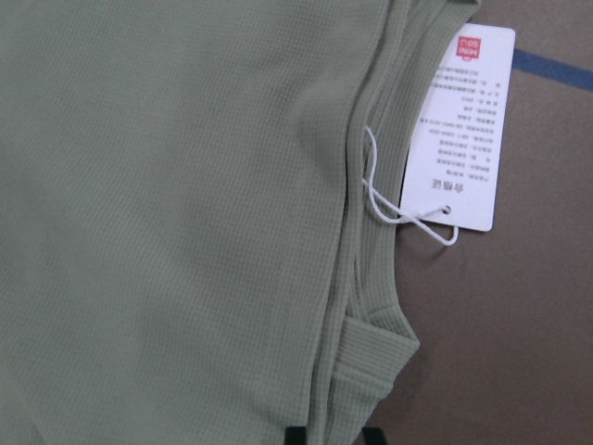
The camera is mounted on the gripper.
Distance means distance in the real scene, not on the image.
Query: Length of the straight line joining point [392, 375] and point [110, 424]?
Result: 11.7 cm
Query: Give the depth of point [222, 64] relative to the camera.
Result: Around 20.5 cm.
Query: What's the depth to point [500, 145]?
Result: Roughly 19.3 cm from the viewpoint.
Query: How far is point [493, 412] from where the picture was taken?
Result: Point [493, 412] sits about 17.2 cm away.
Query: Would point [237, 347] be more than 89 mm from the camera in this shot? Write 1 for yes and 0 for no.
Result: 1
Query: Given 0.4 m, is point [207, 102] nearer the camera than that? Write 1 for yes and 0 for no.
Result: 1
